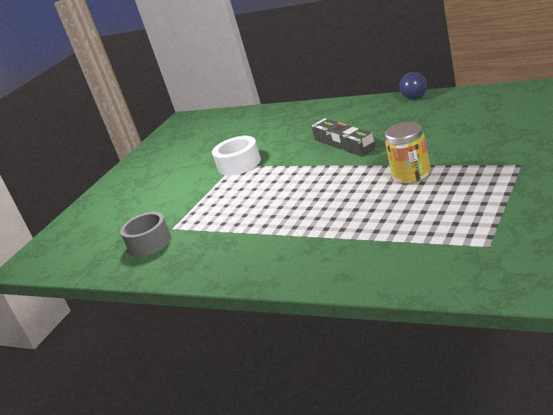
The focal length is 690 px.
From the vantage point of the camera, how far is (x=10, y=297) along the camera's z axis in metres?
2.52

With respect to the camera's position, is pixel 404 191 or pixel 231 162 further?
pixel 231 162

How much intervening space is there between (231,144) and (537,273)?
843mm

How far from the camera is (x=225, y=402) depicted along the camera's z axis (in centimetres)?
211.1

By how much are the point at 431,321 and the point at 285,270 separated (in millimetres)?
289

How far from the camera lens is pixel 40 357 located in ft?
8.44

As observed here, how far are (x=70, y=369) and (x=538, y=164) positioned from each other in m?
1.81

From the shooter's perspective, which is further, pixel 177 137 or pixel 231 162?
pixel 177 137

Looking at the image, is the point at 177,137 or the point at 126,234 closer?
the point at 126,234

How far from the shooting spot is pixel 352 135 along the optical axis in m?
1.54

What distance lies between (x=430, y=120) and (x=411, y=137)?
29.9 centimetres

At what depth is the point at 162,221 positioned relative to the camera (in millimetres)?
1404

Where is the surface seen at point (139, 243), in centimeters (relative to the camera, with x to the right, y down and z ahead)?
(-27.2, 7.2, 138.6)

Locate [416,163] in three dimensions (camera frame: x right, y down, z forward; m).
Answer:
(0.270, -0.085, 1.340)

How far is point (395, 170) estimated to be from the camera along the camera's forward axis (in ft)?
4.47

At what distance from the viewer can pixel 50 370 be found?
2486 mm

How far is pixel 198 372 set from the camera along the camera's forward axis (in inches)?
89.17

